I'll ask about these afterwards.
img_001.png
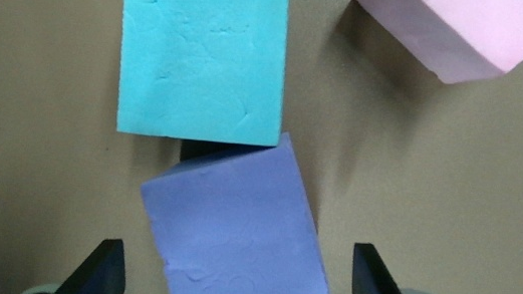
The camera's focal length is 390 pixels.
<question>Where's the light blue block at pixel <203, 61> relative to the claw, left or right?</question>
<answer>left</answer>
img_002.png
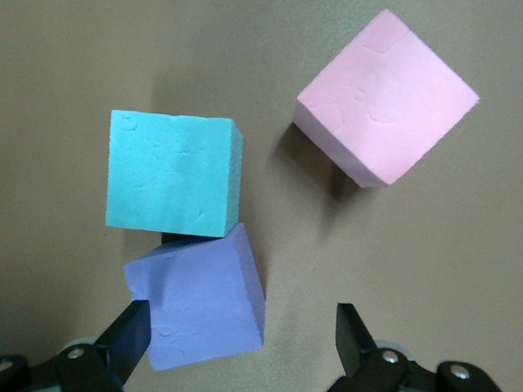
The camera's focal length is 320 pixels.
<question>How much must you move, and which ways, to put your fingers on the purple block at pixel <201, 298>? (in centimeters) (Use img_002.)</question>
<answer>2.1 centimeters left; 1.2 centimeters up; 0.3 centimeters back</answer>
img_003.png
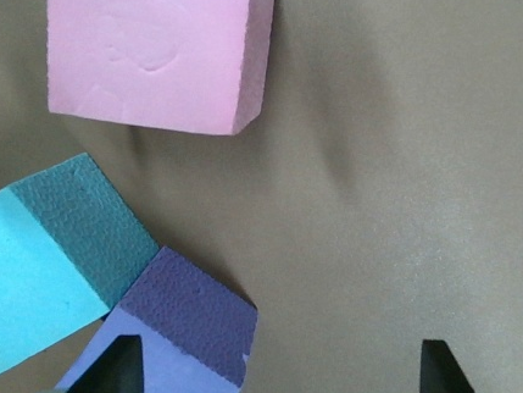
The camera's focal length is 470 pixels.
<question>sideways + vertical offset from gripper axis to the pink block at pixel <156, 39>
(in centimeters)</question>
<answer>3.9 centimeters left; 10.9 centimeters up</answer>
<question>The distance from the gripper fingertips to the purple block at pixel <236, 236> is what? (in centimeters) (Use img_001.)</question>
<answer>around 2.5 centimeters</answer>
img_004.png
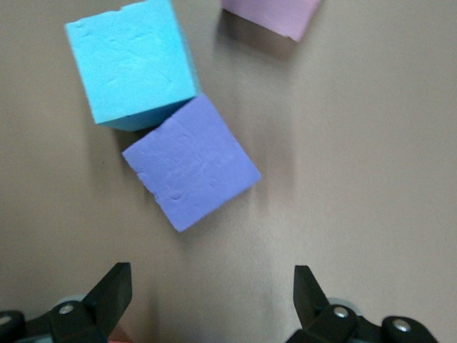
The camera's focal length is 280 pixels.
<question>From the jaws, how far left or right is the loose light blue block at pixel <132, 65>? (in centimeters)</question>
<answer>4.6 centimeters left</answer>
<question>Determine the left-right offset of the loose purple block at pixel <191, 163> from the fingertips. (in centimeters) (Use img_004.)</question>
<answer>1.2 centimeters left</answer>
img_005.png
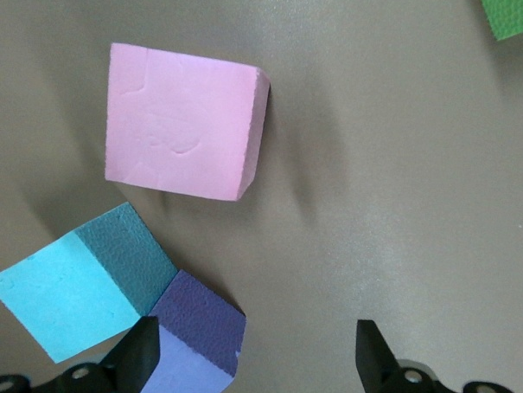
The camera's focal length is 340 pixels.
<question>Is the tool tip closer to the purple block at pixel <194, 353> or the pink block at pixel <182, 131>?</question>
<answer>the purple block</answer>
